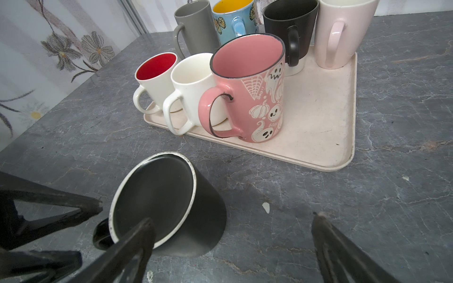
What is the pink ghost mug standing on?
The pink ghost mug is standing on a cream tray.
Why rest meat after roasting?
Resting lets the juices settle so the meat stays moist when cut.
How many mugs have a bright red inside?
One mug has a bright red inside.
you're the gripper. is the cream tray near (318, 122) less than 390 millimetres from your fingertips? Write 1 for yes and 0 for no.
1
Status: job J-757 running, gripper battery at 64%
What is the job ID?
It is J-757.
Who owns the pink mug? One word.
Unknown
